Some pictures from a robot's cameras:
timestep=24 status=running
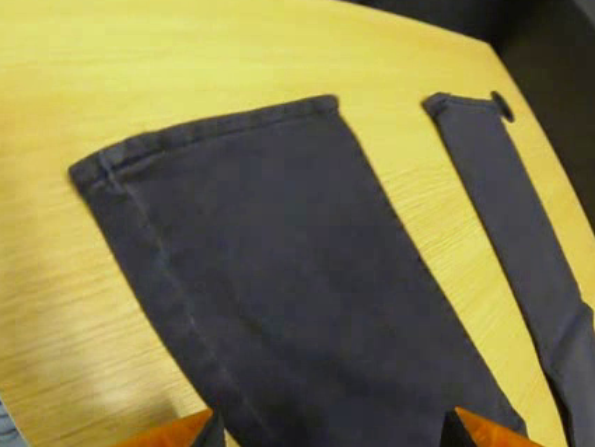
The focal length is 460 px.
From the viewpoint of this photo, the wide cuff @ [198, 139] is 9.6 inches away.
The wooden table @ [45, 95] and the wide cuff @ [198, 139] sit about 3.6 inches from each other.
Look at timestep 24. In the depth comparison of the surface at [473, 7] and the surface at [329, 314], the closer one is the surface at [329, 314].
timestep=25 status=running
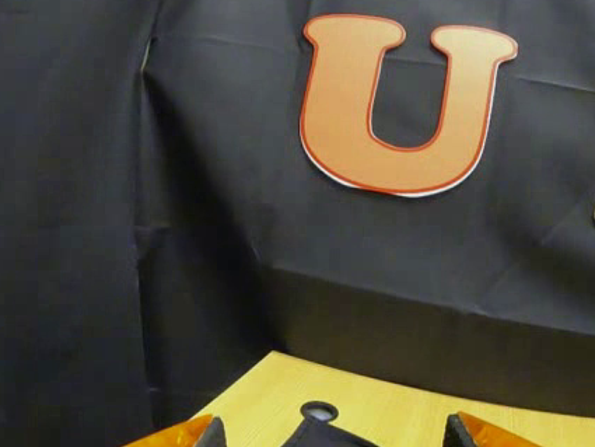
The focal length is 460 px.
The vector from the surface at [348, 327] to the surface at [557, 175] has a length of 15.6 inches.
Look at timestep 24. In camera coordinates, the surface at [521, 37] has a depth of 24.8 inches.
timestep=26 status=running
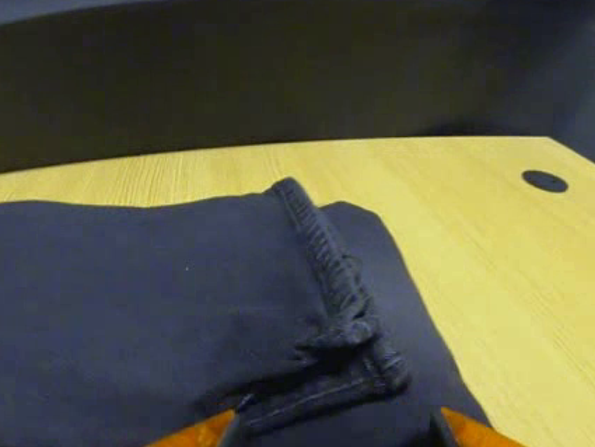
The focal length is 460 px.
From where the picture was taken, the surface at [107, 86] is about 14.6 inches away.
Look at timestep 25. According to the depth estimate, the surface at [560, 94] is 20.1 inches from the camera.
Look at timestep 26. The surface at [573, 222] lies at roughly 13.1 inches from the camera.
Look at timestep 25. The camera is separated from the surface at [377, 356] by 26.3 inches.
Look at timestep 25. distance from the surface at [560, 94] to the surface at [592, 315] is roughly 13.9 inches
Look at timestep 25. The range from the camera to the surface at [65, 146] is 25.1 inches.
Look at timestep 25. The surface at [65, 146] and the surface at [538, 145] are 27.5 inches apart.
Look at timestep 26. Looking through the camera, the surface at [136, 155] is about 16.9 inches away.
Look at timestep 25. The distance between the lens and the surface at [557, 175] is 20.4 inches.
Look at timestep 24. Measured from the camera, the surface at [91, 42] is 9.0 inches away.
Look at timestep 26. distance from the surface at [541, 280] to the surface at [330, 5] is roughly 12.4 inches
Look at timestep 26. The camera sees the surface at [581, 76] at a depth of 18.5 inches.
